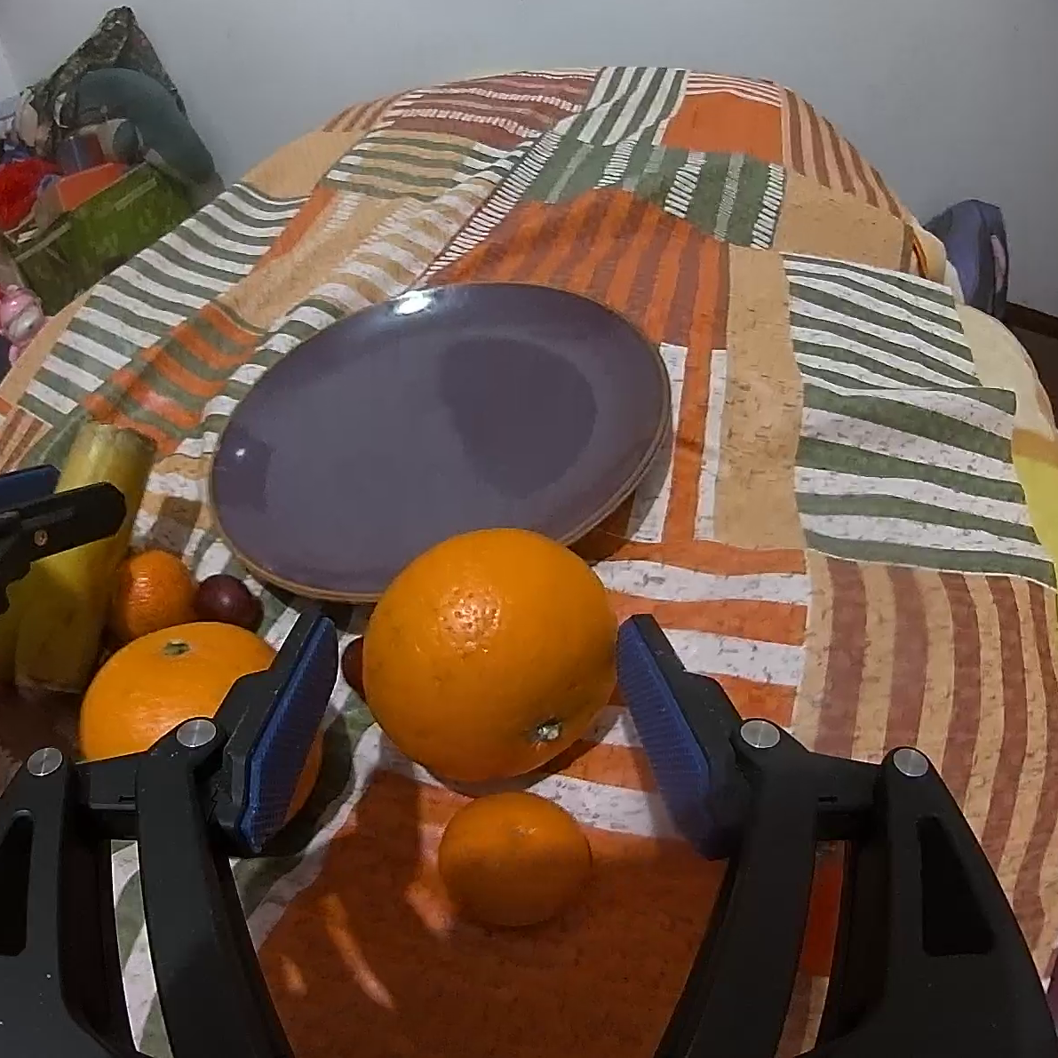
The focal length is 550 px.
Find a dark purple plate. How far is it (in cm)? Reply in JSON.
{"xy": [441, 414], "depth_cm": 23.4}
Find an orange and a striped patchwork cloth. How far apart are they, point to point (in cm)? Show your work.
Orange: at (489, 647), depth ≈ 10.5 cm
Striped patchwork cloth: at (840, 538), depth ≈ 16.3 cm
Offset across the image ≈ 12.9 cm
Depth offset = 16.3 - 10.5 = 5.8 cm
Straight-line distance = √(offset across the image² + depth offset²) = √(12.9² + 5.8²) = 14.1 cm
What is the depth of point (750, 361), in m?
0.21
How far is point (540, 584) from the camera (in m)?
0.11
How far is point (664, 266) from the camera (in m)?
0.29
